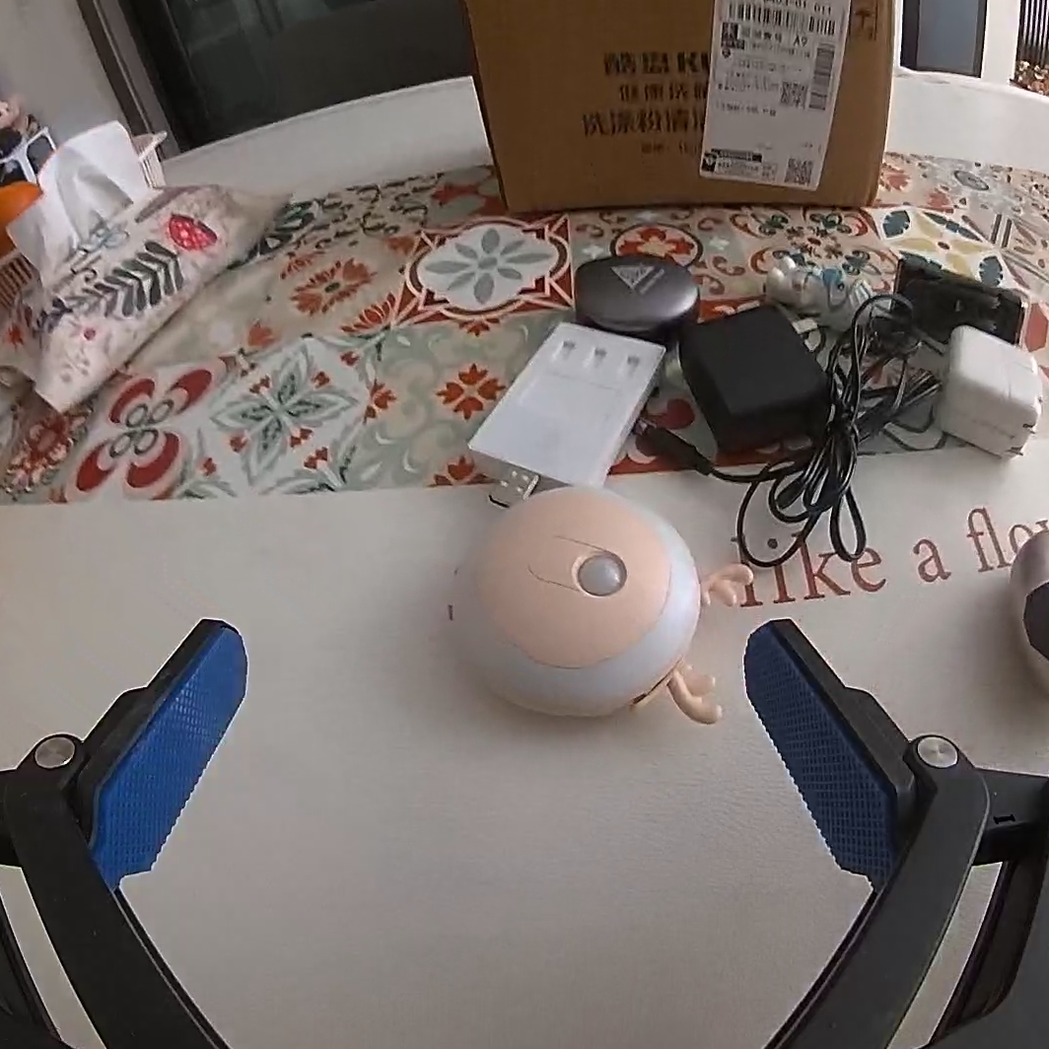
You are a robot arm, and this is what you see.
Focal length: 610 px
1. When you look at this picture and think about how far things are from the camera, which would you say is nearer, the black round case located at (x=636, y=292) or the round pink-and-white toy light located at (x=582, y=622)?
round pink-and-white toy light
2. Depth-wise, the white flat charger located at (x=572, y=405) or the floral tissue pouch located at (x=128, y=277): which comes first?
white flat charger
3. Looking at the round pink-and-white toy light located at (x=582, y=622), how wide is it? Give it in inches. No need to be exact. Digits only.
3
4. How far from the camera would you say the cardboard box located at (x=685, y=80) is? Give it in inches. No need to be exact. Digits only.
10
